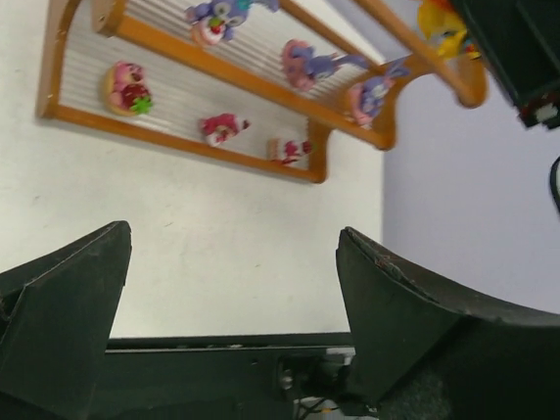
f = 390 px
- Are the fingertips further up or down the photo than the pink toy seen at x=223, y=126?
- down
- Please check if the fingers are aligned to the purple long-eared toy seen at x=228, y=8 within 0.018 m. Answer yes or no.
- no
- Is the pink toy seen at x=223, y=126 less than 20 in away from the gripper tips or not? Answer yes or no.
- yes
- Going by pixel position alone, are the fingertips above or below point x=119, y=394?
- above
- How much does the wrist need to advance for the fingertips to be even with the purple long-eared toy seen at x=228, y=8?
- approx. 25.6 cm
